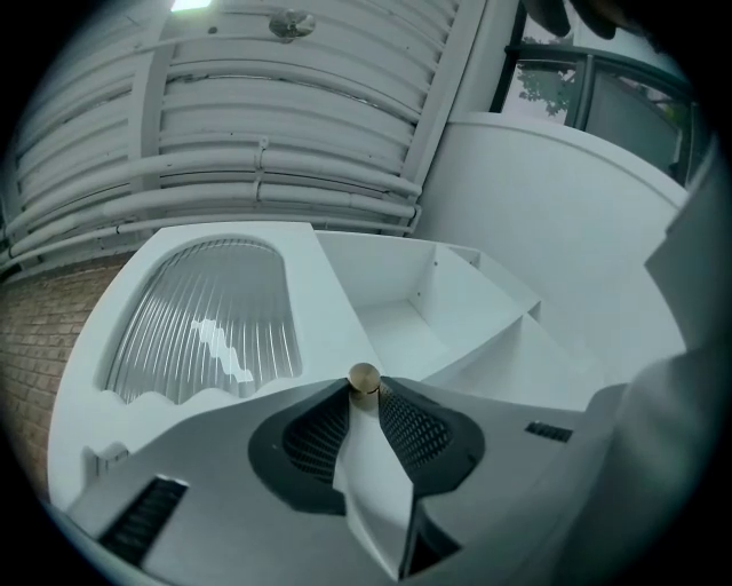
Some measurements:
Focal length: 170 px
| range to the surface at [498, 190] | 77.4cm. |
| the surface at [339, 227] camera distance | 103.8cm. |
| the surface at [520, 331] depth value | 32.3cm. |
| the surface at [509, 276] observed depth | 57.0cm. |
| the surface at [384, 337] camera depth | 49.8cm. |
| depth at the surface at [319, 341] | 14.0cm. |
